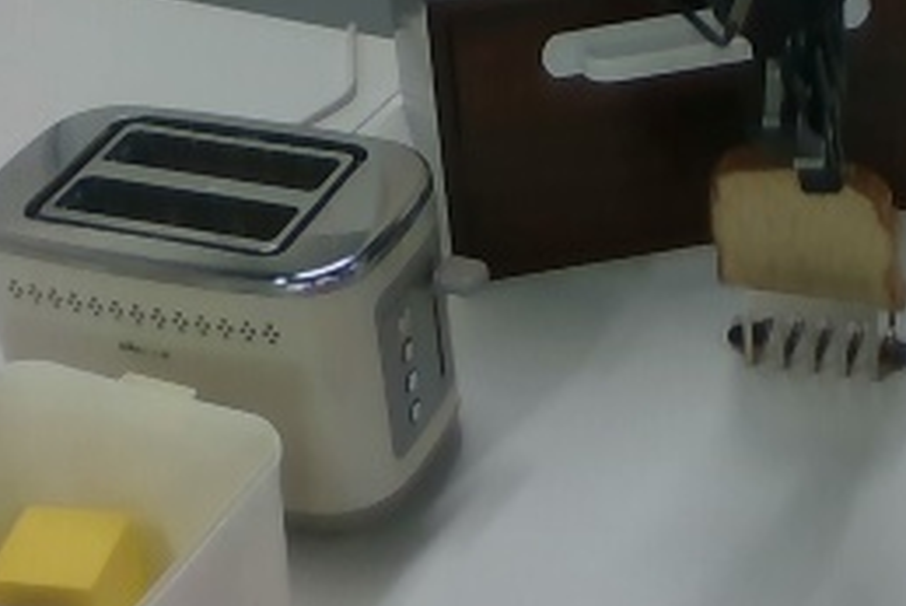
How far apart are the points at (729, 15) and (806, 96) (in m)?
0.064
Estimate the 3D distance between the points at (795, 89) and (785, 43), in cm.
2.9
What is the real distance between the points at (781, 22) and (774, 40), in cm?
1.1
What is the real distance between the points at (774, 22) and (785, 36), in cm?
1.0
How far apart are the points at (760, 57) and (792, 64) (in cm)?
1.7
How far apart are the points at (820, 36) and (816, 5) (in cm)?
5.8
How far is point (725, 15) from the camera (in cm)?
110.3
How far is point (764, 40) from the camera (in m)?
1.095
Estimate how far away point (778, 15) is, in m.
1.084
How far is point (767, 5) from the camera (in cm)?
108.0
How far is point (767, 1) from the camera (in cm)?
107.9
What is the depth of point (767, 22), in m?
1.087
